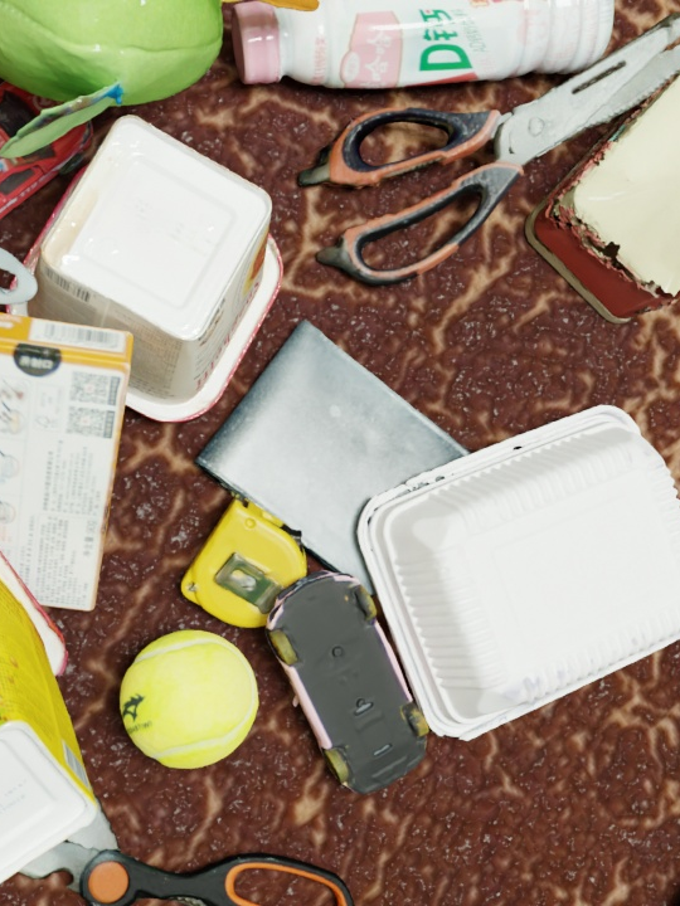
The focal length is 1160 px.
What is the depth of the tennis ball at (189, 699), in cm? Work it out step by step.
Edges: (119, 699), (258, 699)
Real size ≈ 6.7 cm
Apparent size = 258 − 119 = 139 px
Depth = focal length × real size / apparent size = 1160 × 6.7 / 139 = 55.9 cm
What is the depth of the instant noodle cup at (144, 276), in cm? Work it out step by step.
Edges: (254, 183), (126, 404)
Real size ≈ 12.0 cm
Apparent size = √((254 − 126)² + (404 − 183)²) = 255 px
Depth = focal length × real size / apparent size = 1160 × 12.0 / 255 = 54.6 cm
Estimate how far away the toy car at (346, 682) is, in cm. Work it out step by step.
Edges: (302, 578), (398, 779)
Real size ≈ 11.2 cm
Apparent size = √((398 − 302)² + (779 − 578)²) = 223 px
Depth = focal length × real size / apparent size = 1160 × 11.2 / 223 = 58.3 cm
